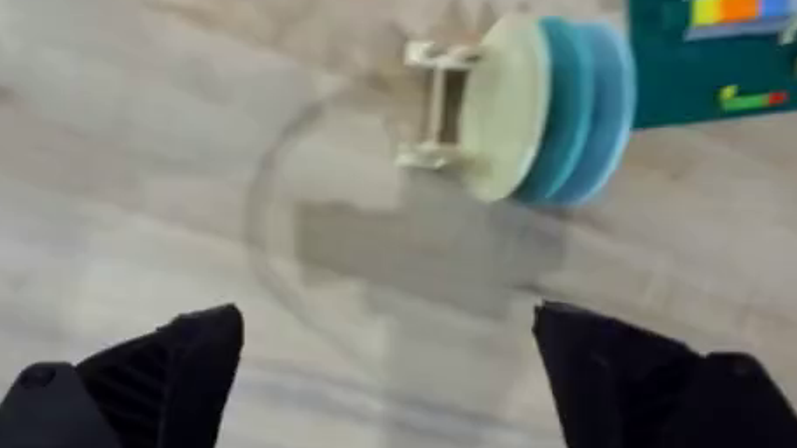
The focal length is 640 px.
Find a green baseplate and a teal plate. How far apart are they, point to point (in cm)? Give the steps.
Green baseplate: pixel (686, 69), depth ~ 46.4 cm
Teal plate: pixel (574, 76), depth ~ 35.1 cm
Offset in the image plane ~ 12.2 cm
Depth offset = 46.4 - 35.1 = 11.3 cm
Distance = sqrt(offset in the image plane**2 + depth offset**2) = sqrt(12.2**2 + 11.3**2) = 16.6 cm
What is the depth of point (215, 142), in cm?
44.3
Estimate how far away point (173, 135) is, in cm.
43.9
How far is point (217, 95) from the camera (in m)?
0.44
